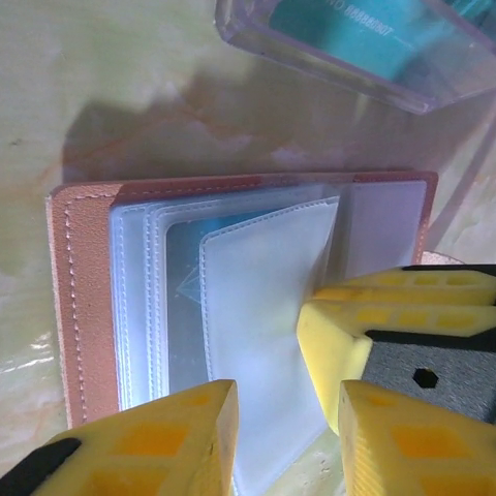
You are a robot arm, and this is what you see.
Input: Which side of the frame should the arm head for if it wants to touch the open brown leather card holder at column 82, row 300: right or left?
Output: left
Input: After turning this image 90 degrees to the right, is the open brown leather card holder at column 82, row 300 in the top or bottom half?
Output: top
